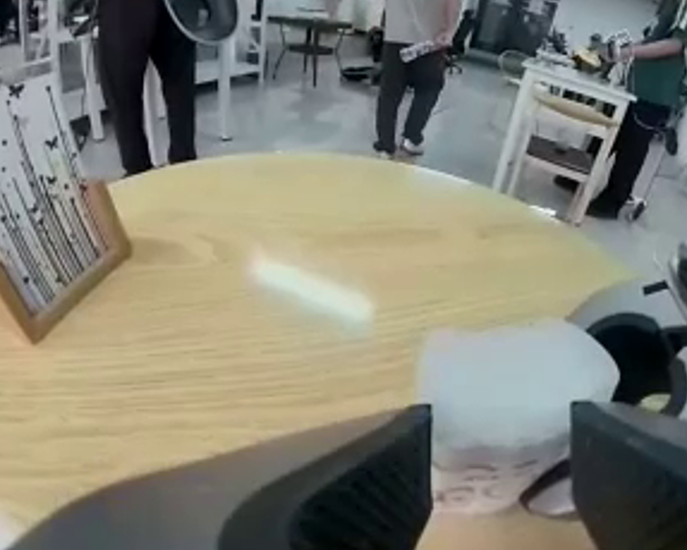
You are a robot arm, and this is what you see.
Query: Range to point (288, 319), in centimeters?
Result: About 25.1 centimeters.
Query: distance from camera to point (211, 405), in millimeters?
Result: About 204 millimeters.
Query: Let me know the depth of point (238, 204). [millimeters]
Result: About 353 millimeters.
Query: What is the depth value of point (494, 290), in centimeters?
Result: About 27.2 centimeters.
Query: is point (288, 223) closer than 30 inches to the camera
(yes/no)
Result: Yes.
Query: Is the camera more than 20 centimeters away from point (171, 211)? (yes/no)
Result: Yes.
